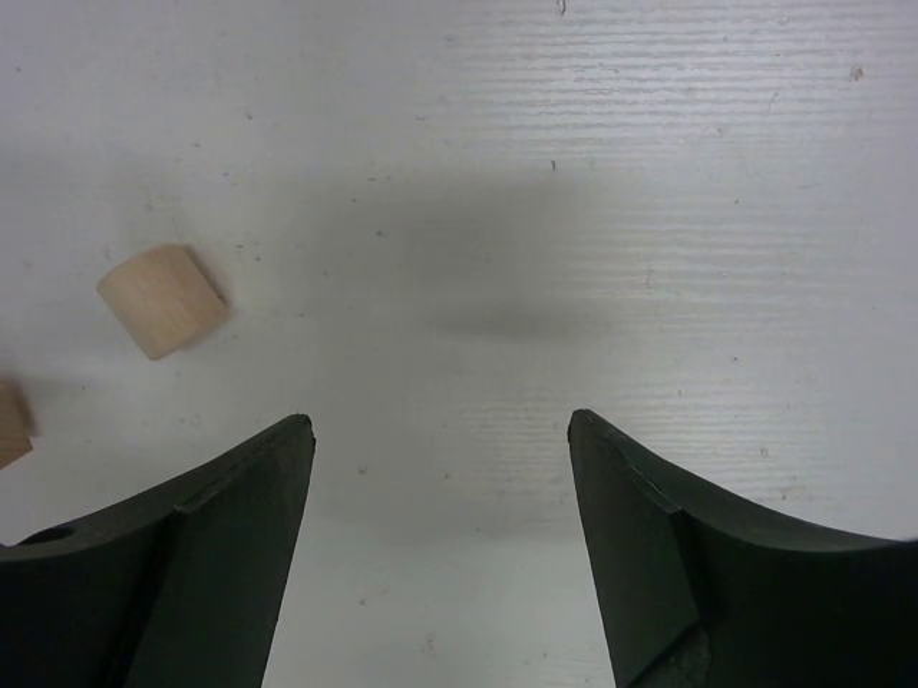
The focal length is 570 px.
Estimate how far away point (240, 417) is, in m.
0.21
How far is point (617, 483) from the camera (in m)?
0.10
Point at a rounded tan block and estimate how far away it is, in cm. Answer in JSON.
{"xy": [161, 298], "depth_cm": 17.4}
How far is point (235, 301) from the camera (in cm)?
20.1
